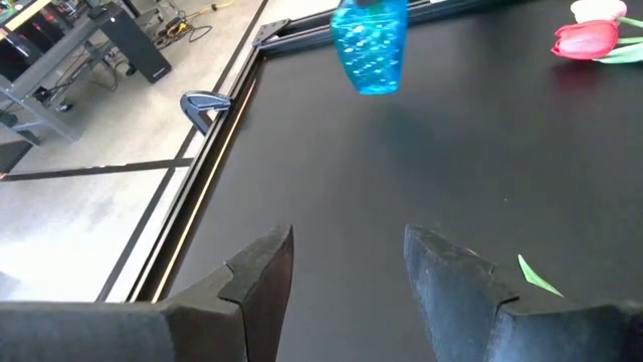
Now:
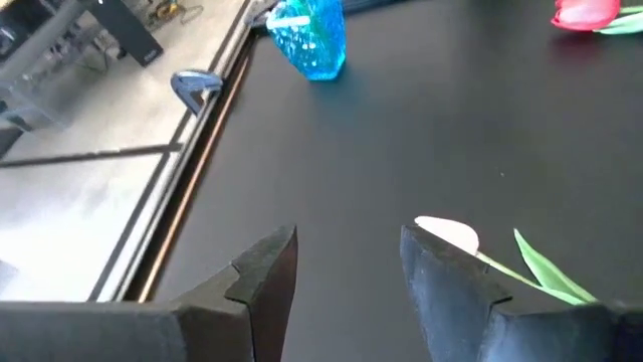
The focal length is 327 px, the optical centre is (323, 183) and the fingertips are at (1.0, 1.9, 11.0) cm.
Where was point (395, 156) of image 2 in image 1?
[401, 173]
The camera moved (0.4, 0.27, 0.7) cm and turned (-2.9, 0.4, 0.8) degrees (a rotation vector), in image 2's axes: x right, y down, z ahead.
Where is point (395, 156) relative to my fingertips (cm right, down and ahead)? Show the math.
Same point in image 1: (401, 173)
Lens distortion: small
Without the rotation = (401, 173) rotated by (2.9, -0.4, -0.8) degrees = (399, 155)
Parallax in x = 399 - 395 = 4 px, too small to triangulate
Estimated depth ≈ 31.0 cm
Right of the camera = (x - centre x) · depth / focal length = (395 - 323) · 31.0 / 327 = 6.8 cm
Down from the camera = (y - centre y) · depth / focal length = (156 - 183) · 31.0 / 327 = -2.6 cm
From the fingertips = (right, down, depth) - fingertips = (6.8, -2.6, 31.0) - (1.0, 1.9, 11.0) = (5.8, -4.5, 20.0) cm
Between the fingers? no
